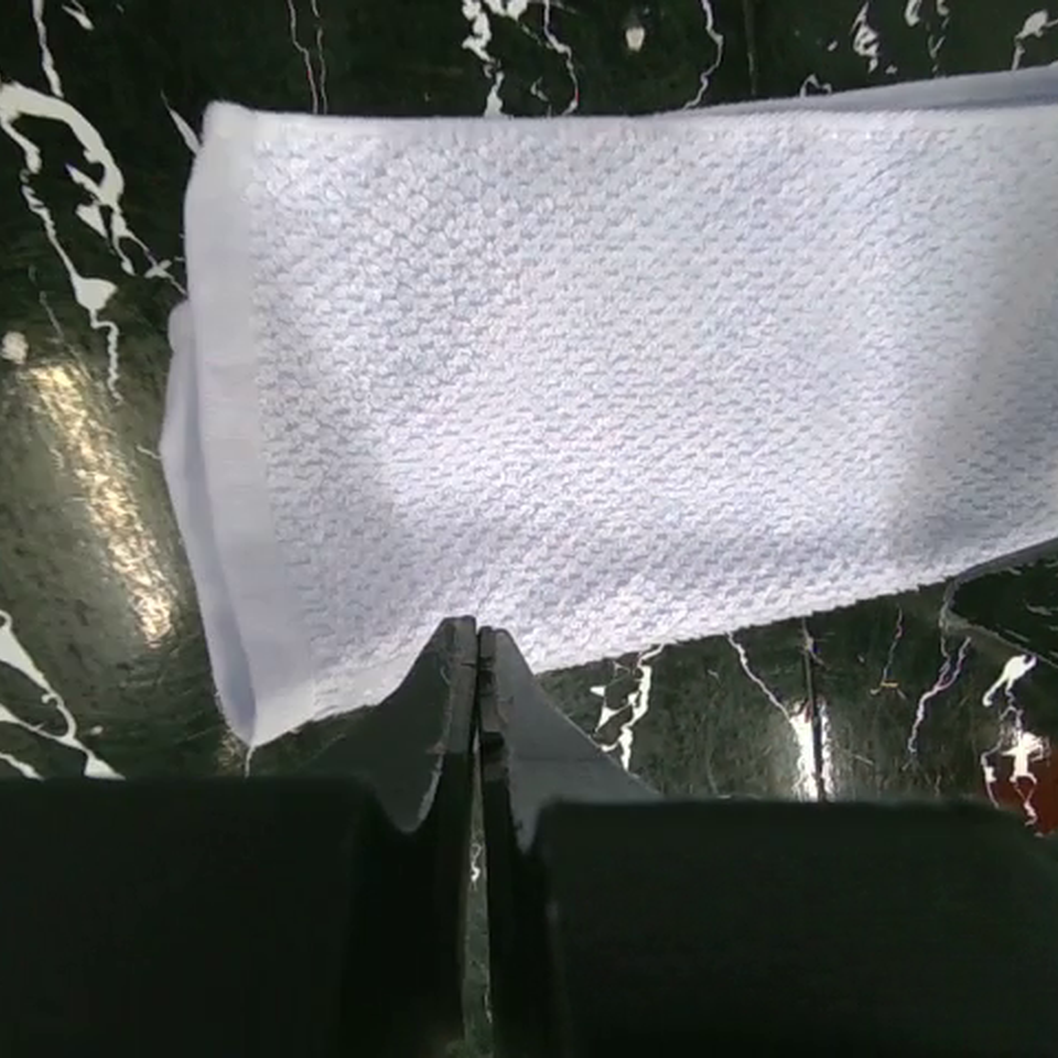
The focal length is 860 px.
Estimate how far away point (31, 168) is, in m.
0.176
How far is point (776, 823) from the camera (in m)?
0.033
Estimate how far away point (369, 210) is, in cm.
17.7
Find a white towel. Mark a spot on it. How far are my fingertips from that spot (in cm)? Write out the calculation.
Where the fingertips would meet: at (479, 648), depth ~ 14.9 cm
White towel: at (602, 386), depth ~ 20.4 cm
Ahead = object depth - fingertip depth = 20.4 - 14.9 = 5.5 cm
Right of the fingertips ~ 2.9 cm
Down from the fingertips ~ -5.5 cm
Straight-line distance = sqrt(ahead**2 + right**2 + down**2) = sqrt(5.5**2 + 2.9**2 + (-5.5)**2) = 8.3 cm
